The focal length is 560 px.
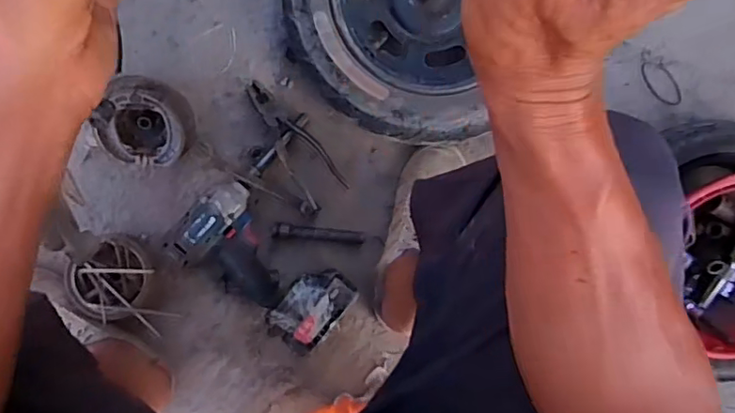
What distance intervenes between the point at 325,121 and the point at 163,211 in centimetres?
25.8

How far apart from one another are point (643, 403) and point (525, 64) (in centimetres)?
18.9

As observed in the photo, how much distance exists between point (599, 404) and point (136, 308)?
59.2 cm

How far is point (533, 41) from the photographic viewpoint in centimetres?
20.1

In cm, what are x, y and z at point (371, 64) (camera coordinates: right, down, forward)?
(0.5, -18.3, 72.2)

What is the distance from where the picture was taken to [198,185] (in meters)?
0.769

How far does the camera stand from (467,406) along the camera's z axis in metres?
0.431

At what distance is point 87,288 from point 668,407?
0.662 metres

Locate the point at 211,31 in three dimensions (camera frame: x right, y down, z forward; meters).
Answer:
(-0.216, -0.243, 0.779)

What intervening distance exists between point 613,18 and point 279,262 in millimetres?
659

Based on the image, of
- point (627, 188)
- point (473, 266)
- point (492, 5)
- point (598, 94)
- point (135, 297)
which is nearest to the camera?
point (492, 5)

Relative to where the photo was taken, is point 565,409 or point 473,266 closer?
point 565,409

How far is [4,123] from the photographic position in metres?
0.237

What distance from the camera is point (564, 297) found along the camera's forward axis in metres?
0.280

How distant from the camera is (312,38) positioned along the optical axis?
714mm

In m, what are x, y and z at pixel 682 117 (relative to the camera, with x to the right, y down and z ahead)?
(0.461, -0.130, 0.822)

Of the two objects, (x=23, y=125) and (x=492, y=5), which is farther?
(x=23, y=125)

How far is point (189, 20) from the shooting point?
0.776 metres

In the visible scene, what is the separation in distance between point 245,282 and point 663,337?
1.802ft

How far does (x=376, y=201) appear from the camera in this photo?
2.665 ft

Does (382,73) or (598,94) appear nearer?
(598,94)

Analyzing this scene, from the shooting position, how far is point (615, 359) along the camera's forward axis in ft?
0.918

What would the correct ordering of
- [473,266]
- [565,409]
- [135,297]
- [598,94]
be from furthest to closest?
[135,297], [473,266], [565,409], [598,94]
